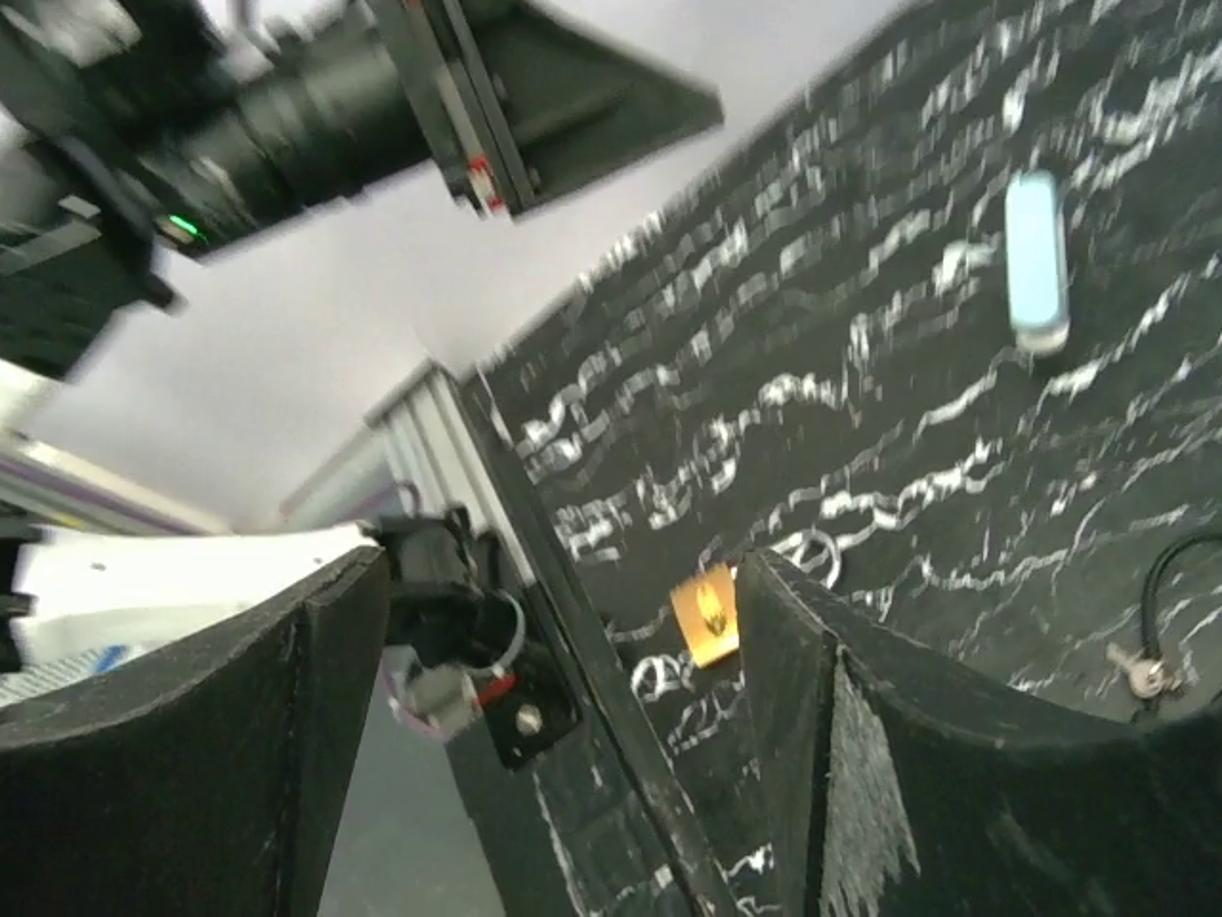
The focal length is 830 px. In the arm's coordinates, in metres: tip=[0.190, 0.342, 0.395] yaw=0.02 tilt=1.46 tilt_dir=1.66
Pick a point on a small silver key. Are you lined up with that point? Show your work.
Small silver key: pixel (1148, 673)
Going straight down, the gripper lands at: (967, 836)
Error right in the image: about 0.104 m
Error up in the image: about 0.064 m
Image right, in the arm's axes = (cos(yaw), sin(yaw)) = (cos(0.02), sin(0.02)) = (1.000, 0.020)
Image up, in the arm's axes = (-sin(yaw), cos(yaw)) = (-0.020, 1.000)
Move = error right * image right + error up * image up = 0.104 * (1.000, 0.020) + 0.064 * (-0.020, 1.000) = (0.103, 0.066) m
New position = tip + move = (0.190, 0.342) + (0.103, 0.066) = (0.293, 0.408) m
Distance to move = sqrt(0.103^2 + 0.066^2) = 0.122 m
Lined up (within 0.02 m)? 0.122 >= 0.02, so no
